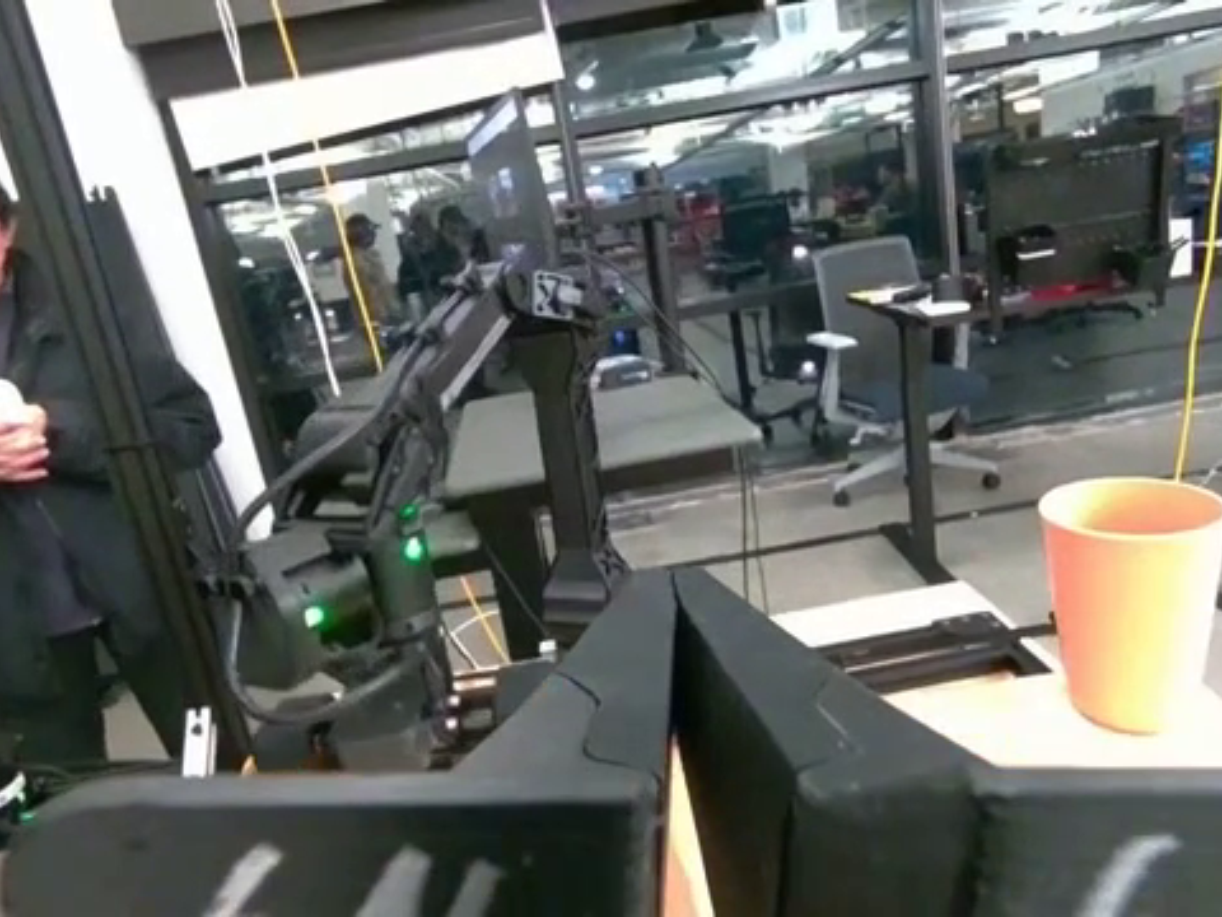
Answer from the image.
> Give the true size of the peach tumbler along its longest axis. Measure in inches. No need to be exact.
6
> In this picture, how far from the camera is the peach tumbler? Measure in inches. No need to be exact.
17
